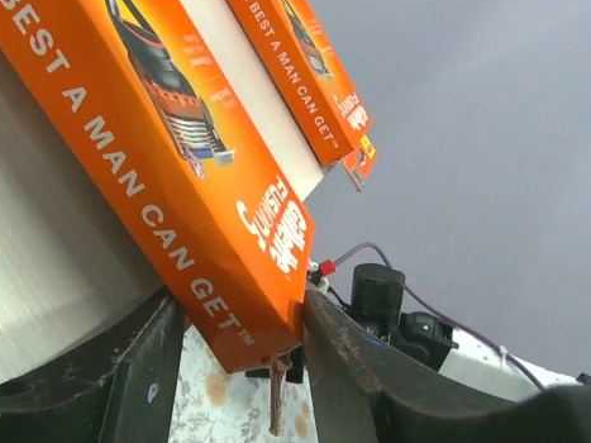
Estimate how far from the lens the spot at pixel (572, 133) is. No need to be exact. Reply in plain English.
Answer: Somewhere near 86 cm.
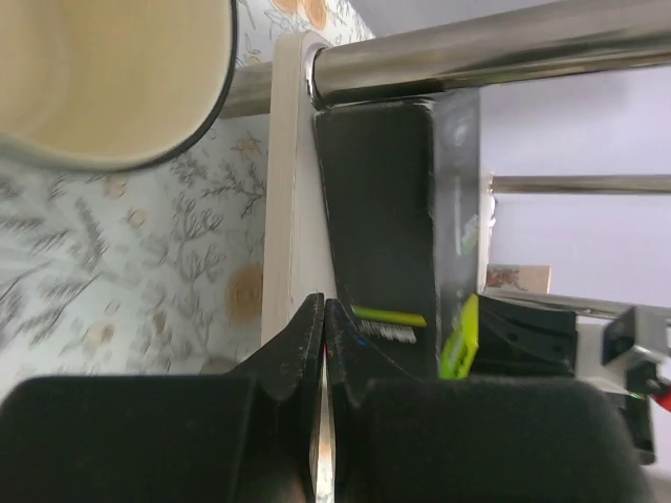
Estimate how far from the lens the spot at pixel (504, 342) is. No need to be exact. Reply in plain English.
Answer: Somewhere near 33 cm.
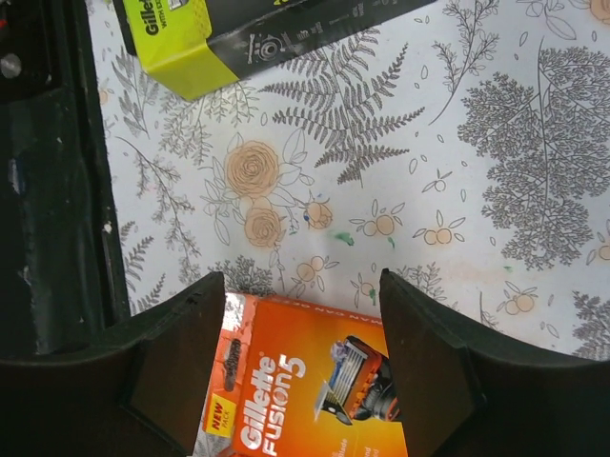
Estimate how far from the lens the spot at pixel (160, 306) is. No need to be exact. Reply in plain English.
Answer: Somewhere near 11 cm.
